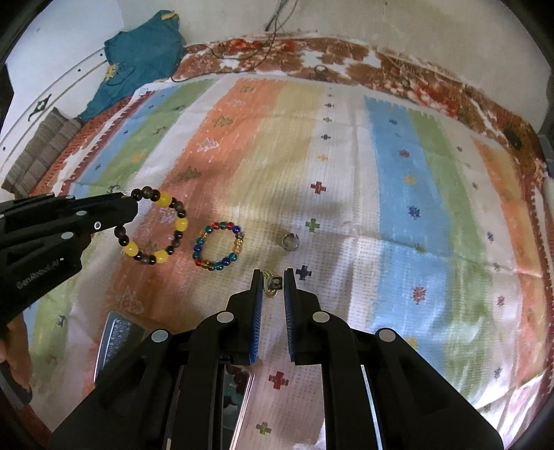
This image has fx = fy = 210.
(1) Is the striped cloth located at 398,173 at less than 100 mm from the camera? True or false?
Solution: false
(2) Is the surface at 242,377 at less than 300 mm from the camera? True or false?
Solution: true
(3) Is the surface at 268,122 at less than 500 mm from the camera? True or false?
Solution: true
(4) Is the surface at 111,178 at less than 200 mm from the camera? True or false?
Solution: false
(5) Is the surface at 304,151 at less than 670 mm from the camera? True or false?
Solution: true
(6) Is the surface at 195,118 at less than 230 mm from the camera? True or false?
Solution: false
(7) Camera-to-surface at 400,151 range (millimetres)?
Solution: around 313 mm
